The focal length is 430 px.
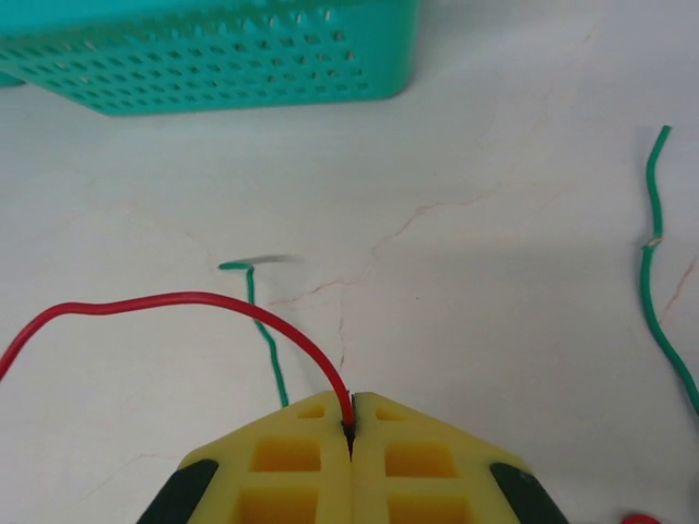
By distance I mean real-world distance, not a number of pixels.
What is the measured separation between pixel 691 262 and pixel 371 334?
12.7cm

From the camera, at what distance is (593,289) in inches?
6.62

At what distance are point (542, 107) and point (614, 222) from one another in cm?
6.3

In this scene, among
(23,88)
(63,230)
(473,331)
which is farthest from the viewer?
(23,88)

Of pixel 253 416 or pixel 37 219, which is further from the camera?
pixel 37 219

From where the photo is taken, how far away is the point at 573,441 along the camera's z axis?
0.504 ft

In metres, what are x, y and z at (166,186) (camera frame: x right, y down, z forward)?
(-0.102, -0.043, 0.241)

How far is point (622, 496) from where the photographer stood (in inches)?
5.72

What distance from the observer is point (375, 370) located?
18.0 centimetres

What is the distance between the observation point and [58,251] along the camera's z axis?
0.807ft

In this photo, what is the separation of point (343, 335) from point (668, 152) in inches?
6.19

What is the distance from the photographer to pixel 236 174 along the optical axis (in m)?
0.231

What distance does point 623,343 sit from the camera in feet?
0.524

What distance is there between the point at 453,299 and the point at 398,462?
0.116 metres

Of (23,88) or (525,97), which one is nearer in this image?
(525,97)

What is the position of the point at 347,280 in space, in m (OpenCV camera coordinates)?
(0.000, 0.008, 0.195)

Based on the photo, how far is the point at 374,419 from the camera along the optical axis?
79 millimetres
